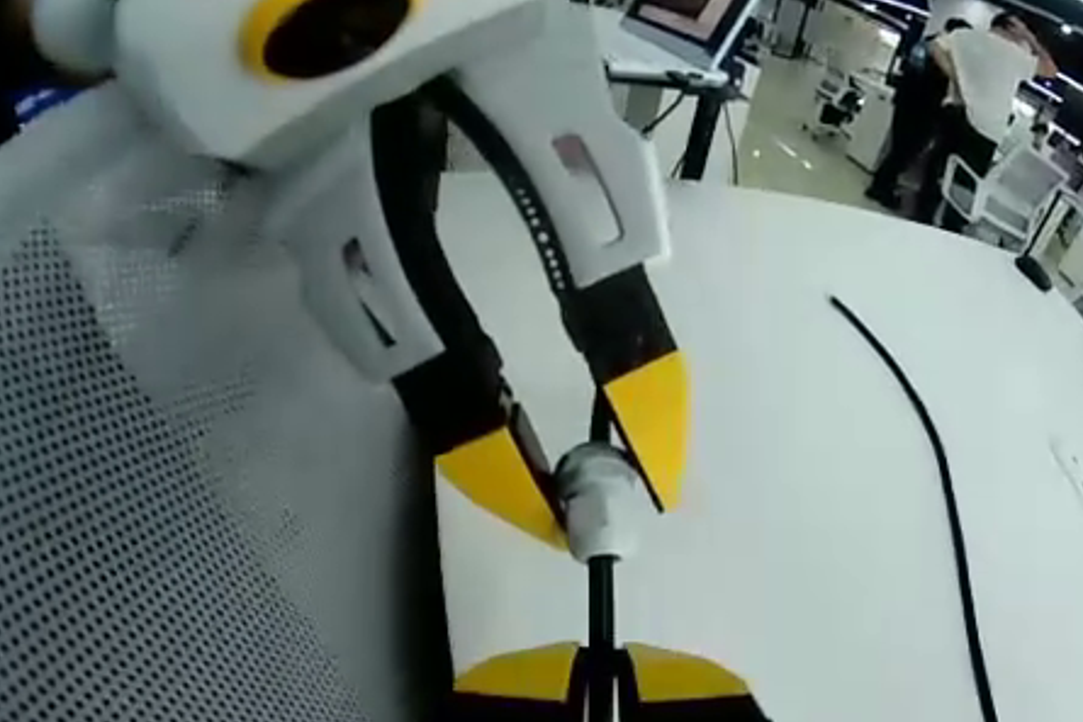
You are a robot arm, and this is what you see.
Q: What would you say the width of the gland @ (590, 489) is, in cm? A rough figure will do.
A: 2
Q: Guess how far the gland @ (590, 489) is from the lens. Answer in cm. A rough figure will do.
A: 13
